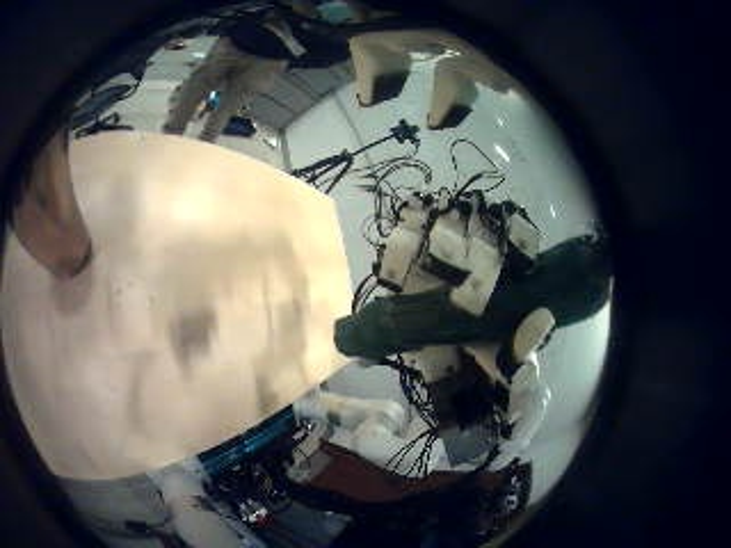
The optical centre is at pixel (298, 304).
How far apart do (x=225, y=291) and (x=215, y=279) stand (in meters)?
0.029

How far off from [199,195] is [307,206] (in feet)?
1.295

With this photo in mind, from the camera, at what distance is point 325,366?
0.548 meters

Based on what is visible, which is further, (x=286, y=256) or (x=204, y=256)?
(x=286, y=256)

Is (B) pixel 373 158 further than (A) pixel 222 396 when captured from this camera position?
Yes

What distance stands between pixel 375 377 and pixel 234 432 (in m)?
1.073

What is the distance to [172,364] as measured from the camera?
0.237 meters

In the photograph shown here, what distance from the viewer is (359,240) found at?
103.3cm

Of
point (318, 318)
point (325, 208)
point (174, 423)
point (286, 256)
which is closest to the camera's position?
point (174, 423)

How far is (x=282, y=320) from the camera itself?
431 millimetres

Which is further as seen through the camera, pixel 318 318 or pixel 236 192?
pixel 318 318

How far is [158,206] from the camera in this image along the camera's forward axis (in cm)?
22.9

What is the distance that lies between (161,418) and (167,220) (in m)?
0.350

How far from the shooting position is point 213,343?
297 millimetres

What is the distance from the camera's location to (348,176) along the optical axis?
101.0cm

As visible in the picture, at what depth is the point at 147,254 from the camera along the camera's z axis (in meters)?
0.219

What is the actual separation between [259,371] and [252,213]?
1.247 feet

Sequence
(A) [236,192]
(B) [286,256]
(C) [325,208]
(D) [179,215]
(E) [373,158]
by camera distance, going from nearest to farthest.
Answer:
(D) [179,215]
(A) [236,192]
(B) [286,256]
(C) [325,208]
(E) [373,158]

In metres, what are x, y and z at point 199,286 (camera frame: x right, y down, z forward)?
(-0.184, -0.032, 0.289)

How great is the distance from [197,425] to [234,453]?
166 mm

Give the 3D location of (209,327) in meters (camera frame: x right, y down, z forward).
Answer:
(-0.168, 0.044, 0.295)

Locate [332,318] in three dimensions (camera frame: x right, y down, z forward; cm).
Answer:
(11.9, 5.2, 61.0)

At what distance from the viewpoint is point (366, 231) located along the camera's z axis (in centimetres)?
98.9
